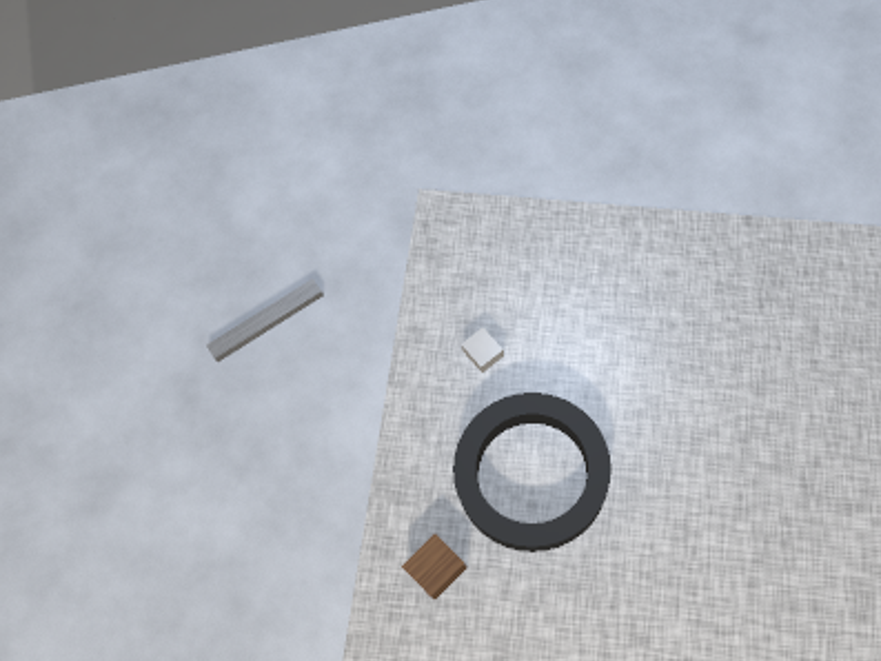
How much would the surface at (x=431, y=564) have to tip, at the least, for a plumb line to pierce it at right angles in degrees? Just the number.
0
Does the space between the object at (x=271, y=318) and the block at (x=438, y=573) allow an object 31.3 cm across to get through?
nope
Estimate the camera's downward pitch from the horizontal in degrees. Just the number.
66
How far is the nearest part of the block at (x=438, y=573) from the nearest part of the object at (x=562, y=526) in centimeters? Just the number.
2.3
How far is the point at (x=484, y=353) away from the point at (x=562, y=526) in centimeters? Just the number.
13.8
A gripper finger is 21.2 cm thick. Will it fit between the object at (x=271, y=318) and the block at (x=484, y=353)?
nope
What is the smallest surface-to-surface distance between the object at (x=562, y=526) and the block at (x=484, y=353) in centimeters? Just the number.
3.1
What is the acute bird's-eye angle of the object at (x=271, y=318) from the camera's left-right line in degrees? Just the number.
34
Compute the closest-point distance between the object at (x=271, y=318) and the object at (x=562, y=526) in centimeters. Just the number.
15.7
